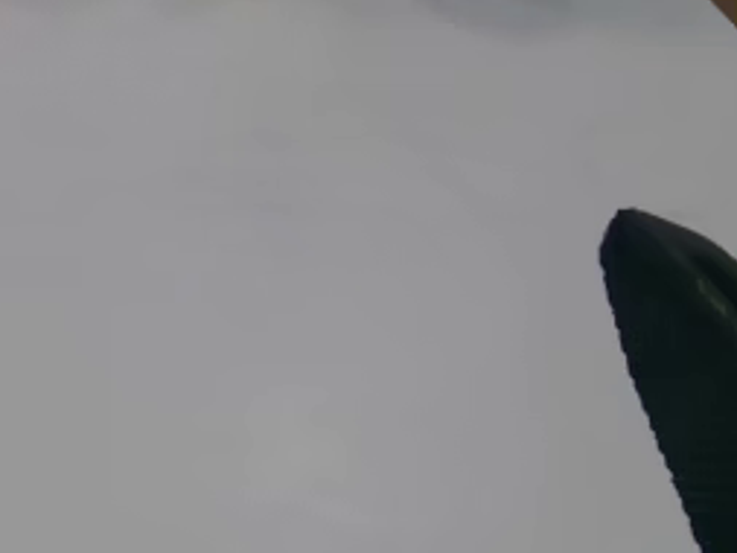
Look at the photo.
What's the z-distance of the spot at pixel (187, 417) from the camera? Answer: About 28.2 cm.
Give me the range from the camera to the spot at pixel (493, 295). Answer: About 34.4 cm.
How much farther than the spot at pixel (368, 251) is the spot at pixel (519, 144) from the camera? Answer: About 6.4 cm.
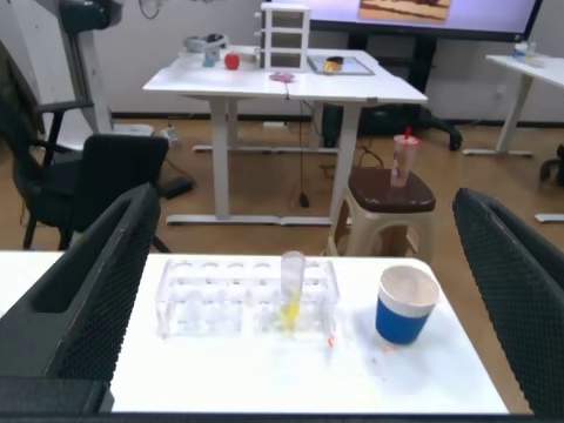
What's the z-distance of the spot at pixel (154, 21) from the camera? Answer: About 291.2 cm.
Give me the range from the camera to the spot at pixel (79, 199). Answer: About 112.0 cm.
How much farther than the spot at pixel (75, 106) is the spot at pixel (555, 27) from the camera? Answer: About 147.7 cm.
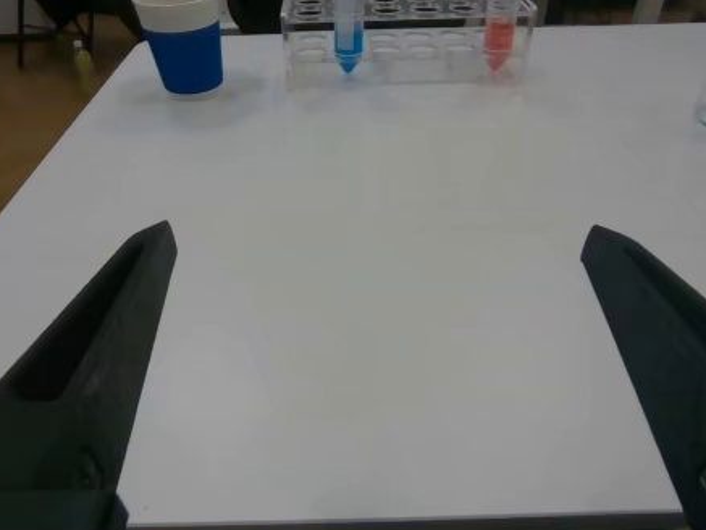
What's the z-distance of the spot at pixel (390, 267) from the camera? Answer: About 33.0 cm.
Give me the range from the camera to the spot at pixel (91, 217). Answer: About 37.0 cm.
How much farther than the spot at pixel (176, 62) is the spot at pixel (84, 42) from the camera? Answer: About 199.2 cm.
